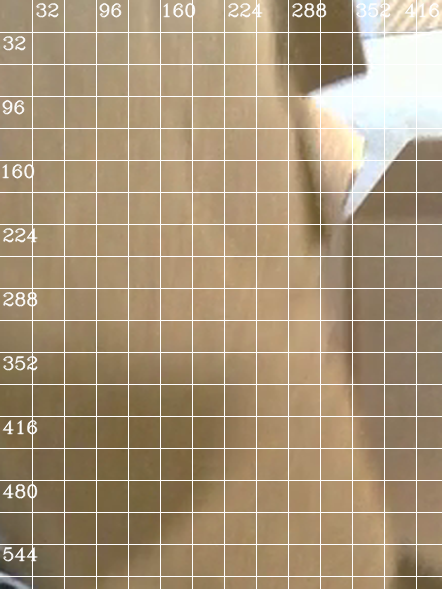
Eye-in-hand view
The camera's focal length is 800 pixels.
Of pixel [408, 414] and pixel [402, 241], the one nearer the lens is pixel [408, 414].
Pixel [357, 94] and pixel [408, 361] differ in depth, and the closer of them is pixel [408, 361].
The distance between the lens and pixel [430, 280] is 257 mm.
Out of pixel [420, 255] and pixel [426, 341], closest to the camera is pixel [426, 341].
